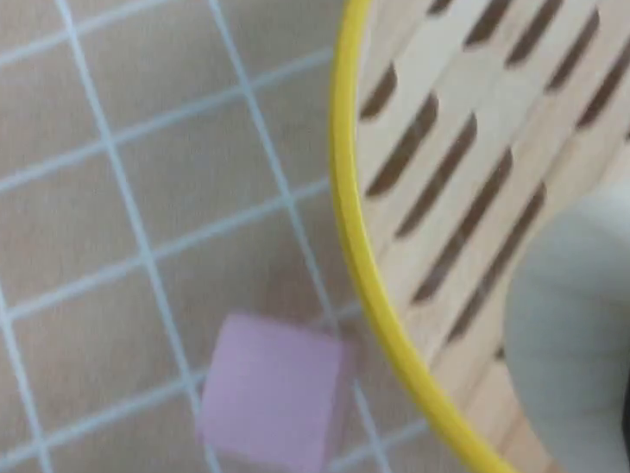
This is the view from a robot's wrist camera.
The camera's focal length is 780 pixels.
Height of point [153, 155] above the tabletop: 0.0 centimeters
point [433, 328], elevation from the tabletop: 3.2 centimeters
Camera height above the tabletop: 25.6 centimeters
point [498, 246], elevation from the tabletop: 3.1 centimeters
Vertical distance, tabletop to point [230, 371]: 3.6 centimeters
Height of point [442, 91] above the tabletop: 2.9 centimeters
